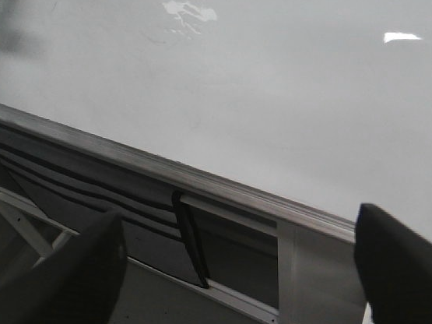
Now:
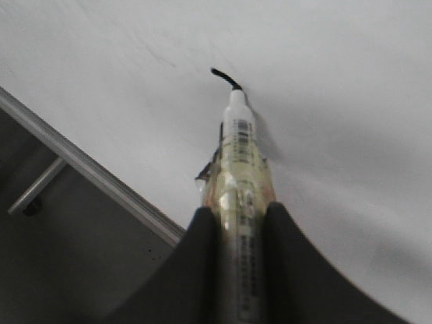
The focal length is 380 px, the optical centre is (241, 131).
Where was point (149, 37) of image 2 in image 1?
[154, 30]
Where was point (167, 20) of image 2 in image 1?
[164, 16]
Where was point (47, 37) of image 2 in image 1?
[86, 55]
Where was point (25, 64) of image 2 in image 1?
[66, 80]
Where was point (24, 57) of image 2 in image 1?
[67, 75]
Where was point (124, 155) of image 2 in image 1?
[137, 119]
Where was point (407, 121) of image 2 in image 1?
[281, 23]
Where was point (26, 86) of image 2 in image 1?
[65, 98]
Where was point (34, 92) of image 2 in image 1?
[71, 99]
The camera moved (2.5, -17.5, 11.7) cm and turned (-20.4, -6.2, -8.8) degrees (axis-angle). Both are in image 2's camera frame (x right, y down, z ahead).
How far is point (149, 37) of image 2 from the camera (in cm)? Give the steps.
In image 1: (154, 30)
Lens distortion: small
With the camera's turn undone = (154, 30) rotated by (20.4, 6.2, 8.8) degrees = (215, -146)
Shift in y = -146 - 37 = -183 px
Pixels from centre = -146 - 131 = -277 px
Depth = (focal length * move down - pixels from centre * move ahead) / shift = (380 * (-17.5) - (-277) * 11.7) / (-183) = (-6650 - (-3240.9)) / (-183) = -3409.1 / (-183) = 18.6 cm
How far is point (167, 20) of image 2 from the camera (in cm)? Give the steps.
In image 1: (164, 16)
Lens distortion: small
With the camera's turn undone = (164, 16) rotated by (20.4, 6.2, 8.8) degrees = (229, -164)
Shift in y = -164 - 20 = -184 px
Pixels from centre = -164 - 131 = -295 px
Depth = (focal length * move down - pixels from centre * move ahead) / shift = (380 * (-17.5) - (-295) * 11.7) / (-184) = (-6650 - (-3451.5)) / (-184) = -3198.5 / (-184) = 17.4 cm
